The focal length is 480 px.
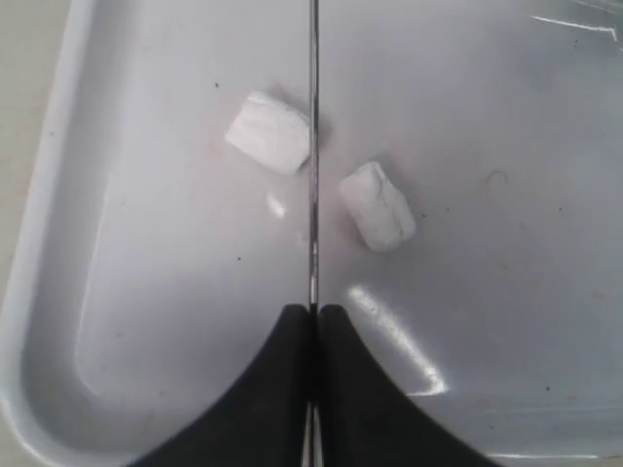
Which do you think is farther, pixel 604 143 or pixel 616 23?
pixel 616 23

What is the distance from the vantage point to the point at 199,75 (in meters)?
0.158

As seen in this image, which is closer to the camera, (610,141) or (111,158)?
(111,158)

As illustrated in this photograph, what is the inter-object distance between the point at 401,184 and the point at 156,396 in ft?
0.341

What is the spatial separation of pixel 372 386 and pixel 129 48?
0.128m

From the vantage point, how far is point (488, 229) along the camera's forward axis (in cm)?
17.8

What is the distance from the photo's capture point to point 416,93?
183 millimetres

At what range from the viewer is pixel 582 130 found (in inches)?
8.06

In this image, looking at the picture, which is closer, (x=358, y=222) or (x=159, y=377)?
(x=159, y=377)

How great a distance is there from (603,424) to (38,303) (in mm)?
186

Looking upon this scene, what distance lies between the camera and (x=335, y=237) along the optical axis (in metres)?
0.159

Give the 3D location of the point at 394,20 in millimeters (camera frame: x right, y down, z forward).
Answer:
(33, -75, 189)

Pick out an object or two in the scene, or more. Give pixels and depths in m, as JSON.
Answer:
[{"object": "skewer", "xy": [312, 146], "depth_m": 0.164}]

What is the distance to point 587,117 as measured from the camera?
0.681 feet

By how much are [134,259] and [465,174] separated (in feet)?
0.395

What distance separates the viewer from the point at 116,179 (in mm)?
142

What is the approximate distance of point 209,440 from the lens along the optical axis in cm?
6.3

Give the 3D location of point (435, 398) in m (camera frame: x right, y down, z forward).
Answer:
(0.041, 0.060, 0.156)
